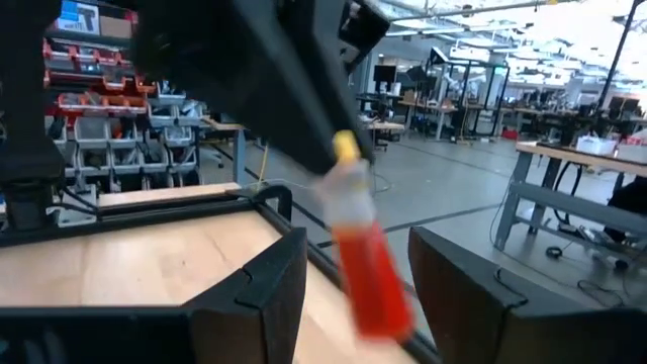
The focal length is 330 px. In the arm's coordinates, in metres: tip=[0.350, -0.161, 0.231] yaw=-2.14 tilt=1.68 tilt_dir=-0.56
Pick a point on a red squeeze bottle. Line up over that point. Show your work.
Red squeeze bottle: pixel (374, 288)
Where the gripper would land: (356, 238)
Error right in the picture ~ 0.005 m
Error up in the picture ~ -0.015 m
Picture right, in the arm's axes = (cos(yaw), sin(yaw)) = (cos(-2.14), sin(-2.14)) = (-0.539, -0.842)
Picture up, in the arm's axes = (-sin(yaw), cos(yaw)) = (0.842, -0.539)
Move = error right * picture right + error up * picture up = 0.005 * (-0.539, -0.842) + (-0.015) * (0.842, -0.539) = (-0.015, 0.004) m
Goal = tip + move = (0.350, -0.161) + (-0.015, 0.004) = (0.335, -0.157) m
Distance to move = sqrt((-0.015)**2 + 0.004**2) = 0.016 m
Lined up already (within 0.02 m)? 0.016 < 0.02, so yes
